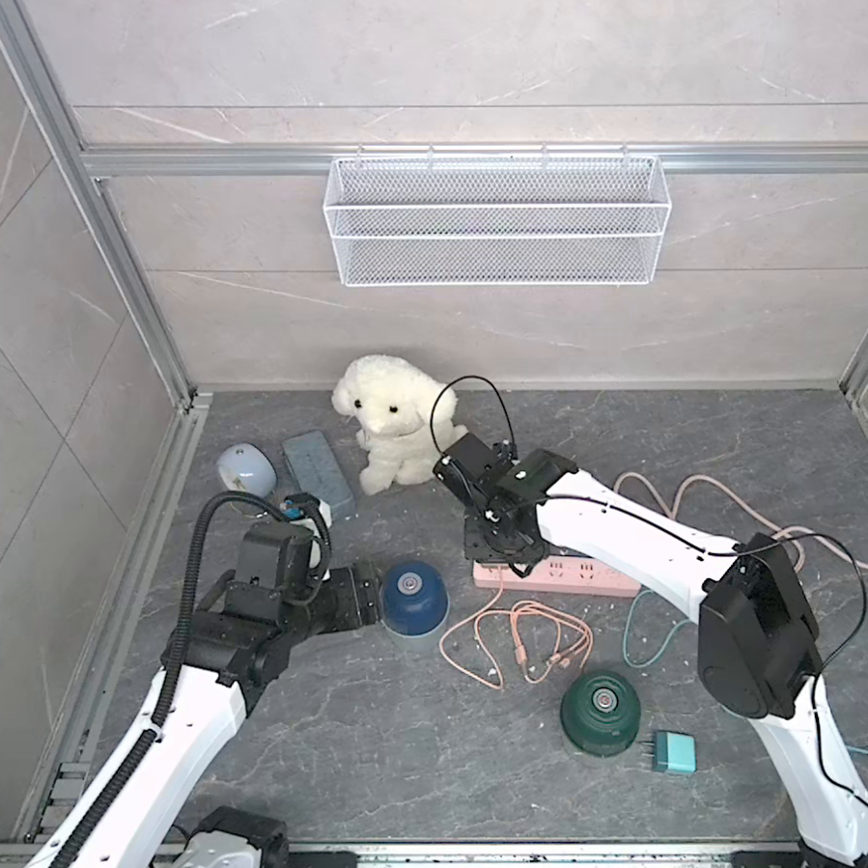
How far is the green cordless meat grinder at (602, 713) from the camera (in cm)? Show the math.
Opposite edges: (602, 669), (602, 757)
Real span ≈ 9.1 cm
Apparent span = 757 - 669 = 88 px
Focal length ≈ 700 px
Distance from the camera = focal length × real span / apparent span = 700 × 9.1 / 88 = 72.4 cm
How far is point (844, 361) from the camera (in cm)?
124.7
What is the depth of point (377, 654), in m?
0.93
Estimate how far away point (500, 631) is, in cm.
94.6
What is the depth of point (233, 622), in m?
0.58
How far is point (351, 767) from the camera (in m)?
0.84
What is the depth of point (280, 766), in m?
0.84
